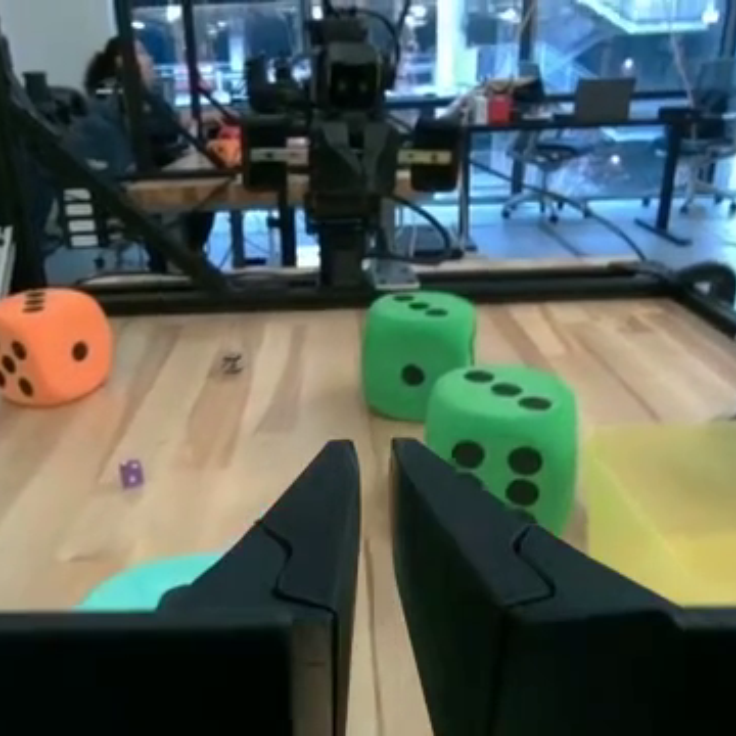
The z-distance from the camera to the green die located at (418, 344) is 47.7 cm.
The green die located at (418, 344) has a width of 8.0 cm.
